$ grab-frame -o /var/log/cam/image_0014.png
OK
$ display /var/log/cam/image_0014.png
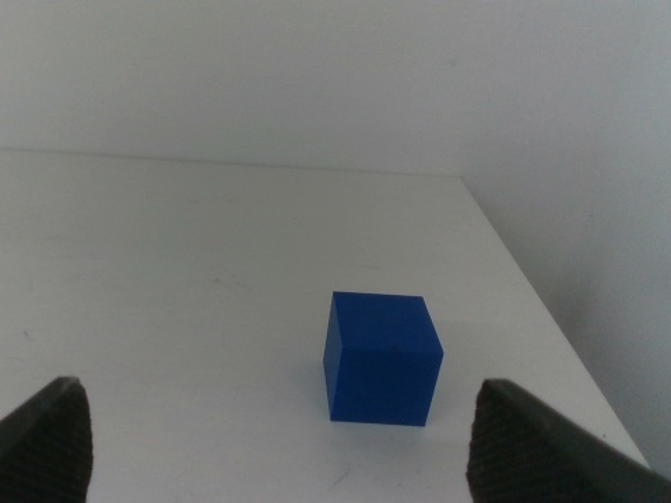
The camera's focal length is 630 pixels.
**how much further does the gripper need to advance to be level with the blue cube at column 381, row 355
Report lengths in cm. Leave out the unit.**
17.7

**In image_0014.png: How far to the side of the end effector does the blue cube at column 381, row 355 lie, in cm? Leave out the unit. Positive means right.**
5.7

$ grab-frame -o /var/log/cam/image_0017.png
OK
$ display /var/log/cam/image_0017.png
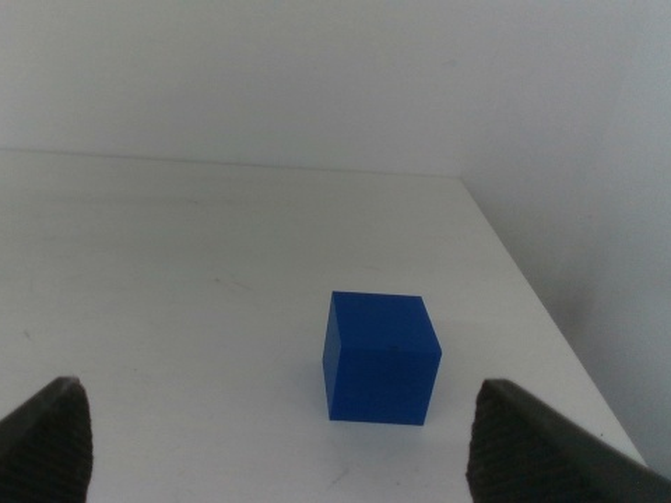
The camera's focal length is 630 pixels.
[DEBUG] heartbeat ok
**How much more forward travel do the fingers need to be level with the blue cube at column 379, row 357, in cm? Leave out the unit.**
17.8

